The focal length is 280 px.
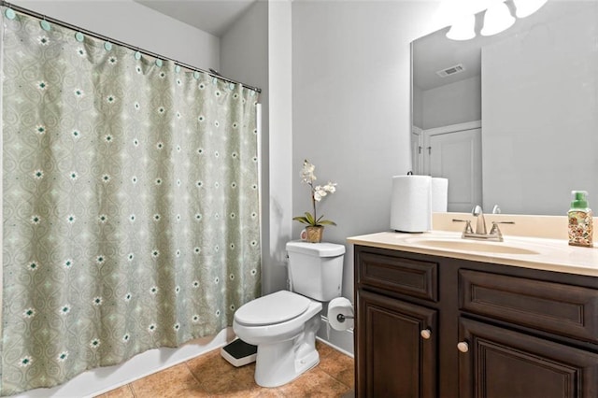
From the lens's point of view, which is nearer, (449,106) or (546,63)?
(546,63)

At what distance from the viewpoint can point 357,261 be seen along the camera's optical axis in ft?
4.04

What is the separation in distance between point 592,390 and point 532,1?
1.43 metres

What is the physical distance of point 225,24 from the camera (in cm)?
242

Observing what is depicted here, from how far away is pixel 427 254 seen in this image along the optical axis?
3.28 ft

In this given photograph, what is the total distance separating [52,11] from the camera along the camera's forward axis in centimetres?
182

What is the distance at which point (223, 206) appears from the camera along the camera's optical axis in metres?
1.92

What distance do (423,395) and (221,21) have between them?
2.85 metres

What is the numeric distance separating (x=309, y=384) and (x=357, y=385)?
1.36 ft

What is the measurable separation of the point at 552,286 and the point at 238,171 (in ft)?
5.60

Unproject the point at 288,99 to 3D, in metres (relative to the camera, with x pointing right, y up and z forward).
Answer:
(-0.09, 0.79, 2.20)

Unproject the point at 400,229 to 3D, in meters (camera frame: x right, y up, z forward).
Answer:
(0.52, -0.16, 1.42)

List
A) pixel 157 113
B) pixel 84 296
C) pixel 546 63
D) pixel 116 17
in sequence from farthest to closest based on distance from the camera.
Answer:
pixel 116 17 → pixel 157 113 → pixel 84 296 → pixel 546 63

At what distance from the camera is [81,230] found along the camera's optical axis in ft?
4.60

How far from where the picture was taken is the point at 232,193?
1.97 m

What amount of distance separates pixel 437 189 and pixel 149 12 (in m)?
2.53

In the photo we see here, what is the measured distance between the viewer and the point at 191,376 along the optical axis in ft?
5.31

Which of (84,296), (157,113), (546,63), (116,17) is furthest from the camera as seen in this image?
(116,17)

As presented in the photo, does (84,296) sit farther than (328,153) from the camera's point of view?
No

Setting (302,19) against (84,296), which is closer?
(84,296)

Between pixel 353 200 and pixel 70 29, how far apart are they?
1768 mm

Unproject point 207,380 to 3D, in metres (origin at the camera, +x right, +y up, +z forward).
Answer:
(-0.52, -1.03, 1.57)

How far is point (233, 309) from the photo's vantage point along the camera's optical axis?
6.43 ft
